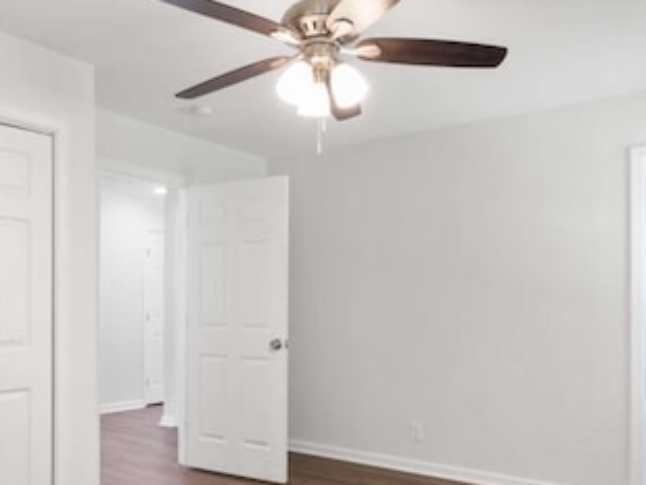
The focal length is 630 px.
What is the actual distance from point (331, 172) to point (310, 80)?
2.83 m

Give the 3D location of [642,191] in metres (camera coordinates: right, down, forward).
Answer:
(1.85, -0.28, 3.93)

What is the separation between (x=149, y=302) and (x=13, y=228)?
4681mm

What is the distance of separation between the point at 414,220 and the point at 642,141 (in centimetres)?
147

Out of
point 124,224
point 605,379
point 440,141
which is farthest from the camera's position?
point 124,224

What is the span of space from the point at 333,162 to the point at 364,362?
1596 mm

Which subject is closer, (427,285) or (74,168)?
(74,168)

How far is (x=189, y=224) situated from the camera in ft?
15.1

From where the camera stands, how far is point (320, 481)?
4.17 metres

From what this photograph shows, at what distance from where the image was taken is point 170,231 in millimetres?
5803

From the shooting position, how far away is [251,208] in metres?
4.39

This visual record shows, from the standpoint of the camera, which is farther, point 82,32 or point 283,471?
point 283,471

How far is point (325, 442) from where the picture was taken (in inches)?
193

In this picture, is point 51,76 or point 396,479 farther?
point 396,479

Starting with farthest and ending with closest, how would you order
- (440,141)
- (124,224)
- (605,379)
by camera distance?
(124,224), (440,141), (605,379)

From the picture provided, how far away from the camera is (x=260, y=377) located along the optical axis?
423cm

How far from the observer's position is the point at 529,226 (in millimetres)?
4234

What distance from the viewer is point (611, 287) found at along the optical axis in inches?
155

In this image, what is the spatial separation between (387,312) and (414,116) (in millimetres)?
1416

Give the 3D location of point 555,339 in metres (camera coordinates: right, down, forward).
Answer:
(1.45, 0.63, 4.08)

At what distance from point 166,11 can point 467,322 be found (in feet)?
9.25

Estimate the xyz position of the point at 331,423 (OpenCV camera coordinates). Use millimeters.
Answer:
(55, 1443, 4868)

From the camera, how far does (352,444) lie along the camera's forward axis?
187 inches
